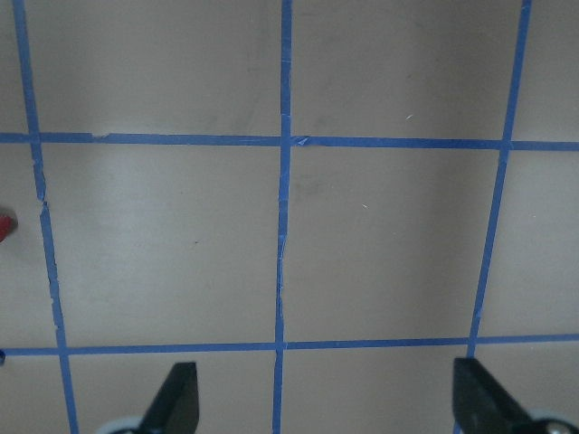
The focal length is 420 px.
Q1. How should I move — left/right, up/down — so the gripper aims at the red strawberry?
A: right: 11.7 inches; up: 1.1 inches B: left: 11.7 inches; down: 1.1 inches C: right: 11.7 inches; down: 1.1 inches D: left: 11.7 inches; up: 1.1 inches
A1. D

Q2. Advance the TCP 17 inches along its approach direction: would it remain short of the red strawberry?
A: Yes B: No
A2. B

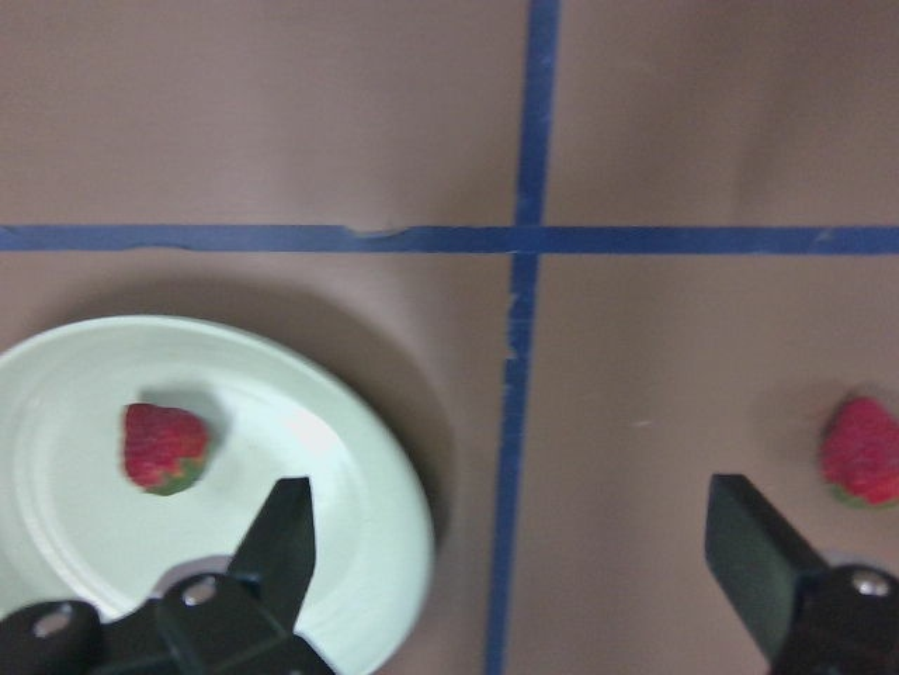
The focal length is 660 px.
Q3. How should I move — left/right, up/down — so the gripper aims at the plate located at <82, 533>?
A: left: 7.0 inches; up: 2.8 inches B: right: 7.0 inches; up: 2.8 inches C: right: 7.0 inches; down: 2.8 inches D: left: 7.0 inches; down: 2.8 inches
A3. D

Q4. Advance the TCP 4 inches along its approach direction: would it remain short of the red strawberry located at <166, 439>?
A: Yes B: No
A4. B

